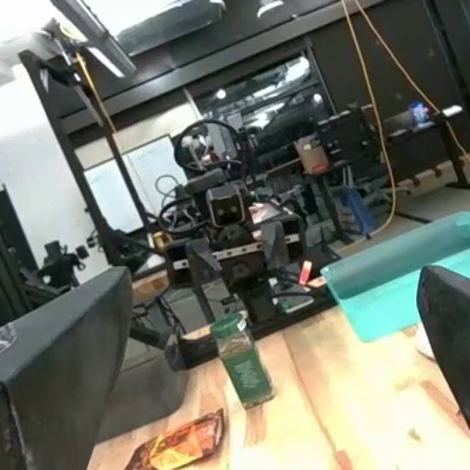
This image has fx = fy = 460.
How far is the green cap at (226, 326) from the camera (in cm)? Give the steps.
Real span ≈ 4.1 cm
Edge pixels: (213, 333), (243, 318)
Apparent span = √((243 - 213)² + (333 - 318)²) = 34 px
Depth = focal length · real span / apparent span = 460 · 4.1 / 34 = 55.5 cm
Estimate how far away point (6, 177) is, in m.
3.744
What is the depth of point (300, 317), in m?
0.778
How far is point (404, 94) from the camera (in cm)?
468.2
